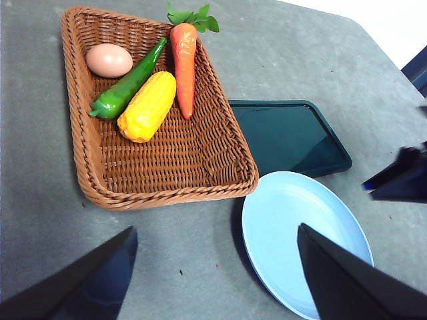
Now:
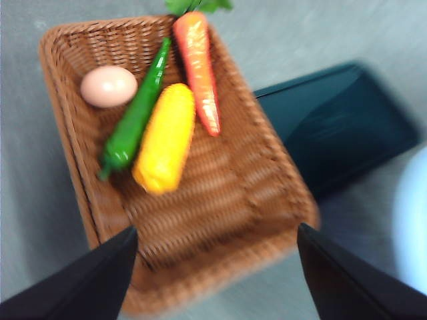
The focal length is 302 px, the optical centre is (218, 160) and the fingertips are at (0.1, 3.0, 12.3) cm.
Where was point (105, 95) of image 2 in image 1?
[106, 64]
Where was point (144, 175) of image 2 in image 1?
[129, 120]
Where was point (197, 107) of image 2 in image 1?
[177, 93]
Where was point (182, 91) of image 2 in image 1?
[169, 75]
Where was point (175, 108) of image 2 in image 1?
[161, 84]
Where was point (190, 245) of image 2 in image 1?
[151, 187]
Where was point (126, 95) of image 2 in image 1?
[122, 71]
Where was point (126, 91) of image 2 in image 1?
[123, 67]
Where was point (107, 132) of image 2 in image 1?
[99, 92]
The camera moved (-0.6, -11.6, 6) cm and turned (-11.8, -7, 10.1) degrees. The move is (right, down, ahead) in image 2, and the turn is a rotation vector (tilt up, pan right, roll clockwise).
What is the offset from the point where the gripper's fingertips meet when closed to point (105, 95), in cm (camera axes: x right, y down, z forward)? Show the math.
Match in image 1: (106, 64)
Lens distortion: small
Without the rotation = (106, 64) rotated by (11.8, 7, -10.1) degrees = (118, 16)
Disparity in y = 16 - 95 = -79 px
Pixels from centre = 16 - 160 = -144 px
Depth = (focal length * move down - pixels from centre * move ahead) / disparity = (302 * (-11.6) - (-144) * 6) / (-79) = (-3503.2 - (-864)) / (-79) = -2639.2 / (-79) = 33.4 cm
Right of the camera = (x - centre x) * depth / focal length = (105 - 218) * 33.4 / 302 = -12.5 cm
Down from the camera = (y - centre y) * depth / focal length = (95 - 160) * 33.4 / 302 = -7.2 cm
Offset = (right, down, depth) - fingertips = (-12.5, -7.2, 33.4) - (0.1, 3.0, 12.3) = (-12.6, -10.2, 21.1) cm
Would closing now pinch that exact spot? no
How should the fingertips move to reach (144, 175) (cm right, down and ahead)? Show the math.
Match in image 1: (129, 120)
Lens distortion: small
Without the rotation = (129, 120) rotated by (11.8, 7, -10.1) degrees = (154, 70)
Disparity in y = 70 - 175 = -105 px
Pixels from centre = 70 - 160 = -90 px
Depth = (focal length * move down - pixels from centre * move ahead) / disparity = (302 * (-11.6) - (-90) * 6) / (-105) = (-3503.2 - (-540)) / (-105) = -2963.2 / (-105) = 28.2 cm
Right of the camera = (x - centre x) * depth / focal length = (144 - 218) * 28.2 / 302 = -6.9 cm
Down from the camera = (y - centre y) * depth / focal length = (175 - 160) * 28.2 / 302 = 1.4 cm
Offset = (right, down, depth) - fingertips = (-6.9, 1.4, 28.2) - (0.1, 3.0, 12.3) = (-7.0, -1.6, 15.9) cm
Would closing now pinch that exact spot? no
